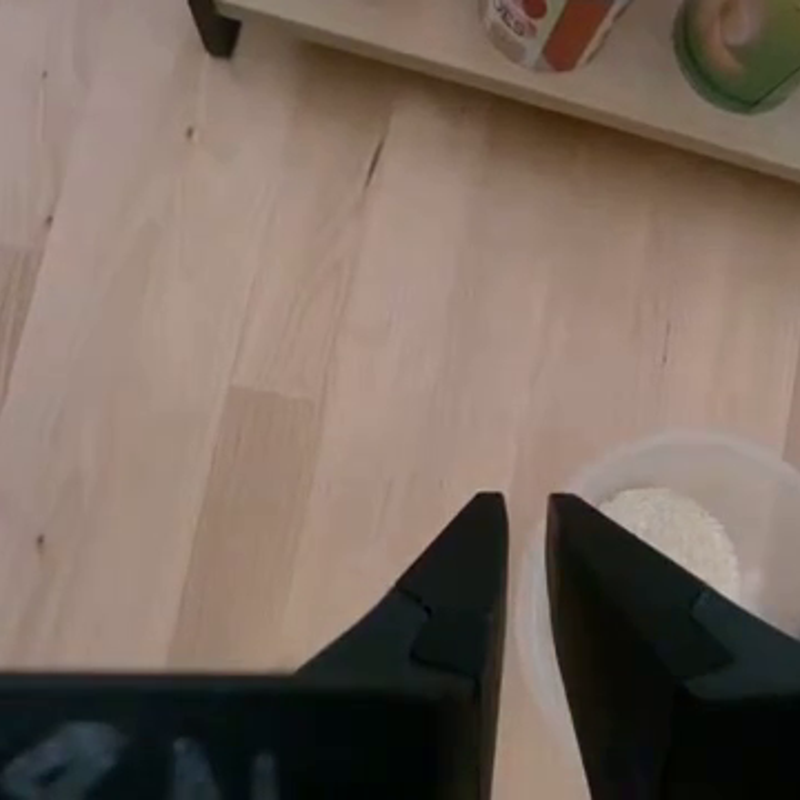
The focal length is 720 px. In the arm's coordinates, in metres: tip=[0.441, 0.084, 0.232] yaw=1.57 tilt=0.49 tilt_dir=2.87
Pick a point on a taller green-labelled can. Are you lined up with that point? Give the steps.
Taller green-labelled can: at (752, 43)
Where the gripper would land: (411, 494)
Error right in the image ≈ 0.130 m
Error up in the image ≈ 0.185 m
Image right, in the arm's axes = (cos(yaw), sin(yaw)) = (cos(1.57), sin(1.57)) = (0.001, 1.000)
Image up, in the arm's axes = (-sin(yaw), cos(yaw)) = (-1.000, 0.001)
Move = error right × image right + error up × image up = 0.130 × (0.001, 1.000) + 0.185 × (-1.000, 0.001) = (-0.185, 0.130) m
Goal = tip + move = (0.441, 0.084) + (-0.185, 0.130) = (0.256, 0.214) m
Distance to move = √((-0.185)² + 0.130²) = 0.226 m
Lined up (within 0.02 m)? 0.226 ≥ 0.02, so no
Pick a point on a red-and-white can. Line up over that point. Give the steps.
Red-and-white can: at (563, 36)
Where the gripper would land: (411, 494)
Error right in the image ≈ 0.054 m
Error up in the image ≈ 0.188 m
Image right, in the arm's axes = (cos(yaw), sin(yaw)) = (cos(1.57), sin(1.57)) = (0.001, 1.000)
Image up, in the arm's axes = (-sin(yaw), cos(yaw)) = (-1.000, 0.001)
Move = error right × image right + error up × image up = 0.054 × (0.001, 1.000) + 0.188 × (-1.000, 0.001) = (-0.188, 0.054) m
Goal = tip + move = (0.441, 0.084) + (-0.188, 0.054) = (0.253, 0.138) m
Distance to move = √((-0.188)² + 0.054²) = 0.196 m
Lined up to begin with (within 0.02 m)? 0.196 ≥ 0.02, so no
